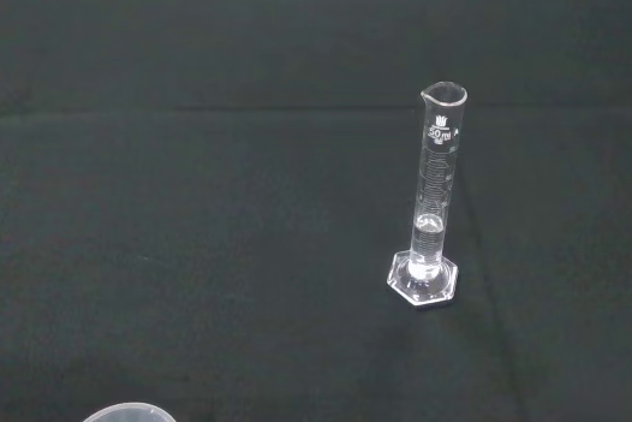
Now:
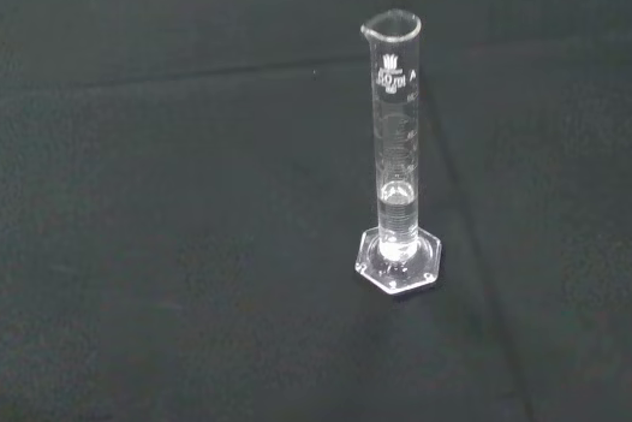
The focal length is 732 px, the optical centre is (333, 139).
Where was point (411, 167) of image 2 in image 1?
[444, 204]
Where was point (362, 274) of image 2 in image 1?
[392, 287]
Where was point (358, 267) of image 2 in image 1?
[389, 281]
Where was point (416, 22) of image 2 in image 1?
[464, 93]
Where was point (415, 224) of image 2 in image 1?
[440, 250]
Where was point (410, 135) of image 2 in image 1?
[447, 178]
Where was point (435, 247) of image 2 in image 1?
[453, 271]
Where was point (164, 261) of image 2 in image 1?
[230, 261]
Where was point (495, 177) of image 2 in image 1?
[506, 220]
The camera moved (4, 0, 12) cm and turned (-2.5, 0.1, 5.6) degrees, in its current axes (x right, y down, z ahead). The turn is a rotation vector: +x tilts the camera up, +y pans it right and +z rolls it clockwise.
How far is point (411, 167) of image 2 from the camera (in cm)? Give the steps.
Match in image 1: (444, 204)
Lens distortion: small
With the camera's turn undone = (444, 204) rotated by (2.5, -0.1, -5.6) degrees = (447, 161)
Disparity in x = 447 − 411 = 36 px
Pixels from centre = 447 − 333 = 114 px
Depth = (focal length × move right − pixels from centre × move ahead) / disparity = (732 × 4 − 114 × 12) / 36 = (2928 − 1368) / 36 = 1560 / 36 = 43.3 cm
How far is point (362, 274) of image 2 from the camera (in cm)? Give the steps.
Match in image 1: (392, 287)
Lens distortion: small
With the camera's turn undone = (392, 287) rotated by (2.5, -0.1, -5.6) degrees = (403, 248)
Disparity in x = 403 − 362 = 41 px
Pixels from centre = 403 − 333 = 70 px
Depth = (focal length × move right − pixels from centre × move ahead) / disparity = (732 × 4 − 70 × 12) / 41 = (2928 − 840) / 41 = 2088 / 41 = 50.9 cm
